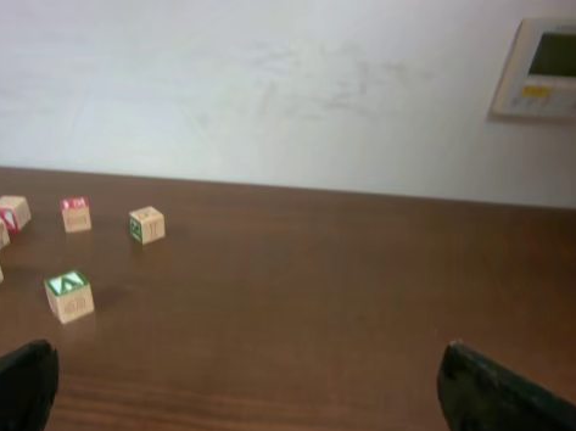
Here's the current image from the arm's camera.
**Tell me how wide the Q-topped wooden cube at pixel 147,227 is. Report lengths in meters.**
~0.040 m

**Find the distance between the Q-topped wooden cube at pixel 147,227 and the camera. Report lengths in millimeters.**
~458 mm

